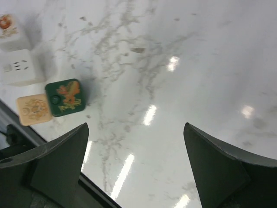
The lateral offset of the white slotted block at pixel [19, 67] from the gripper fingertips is 225 mm left.
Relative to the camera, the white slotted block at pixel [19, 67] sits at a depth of 324 mm.
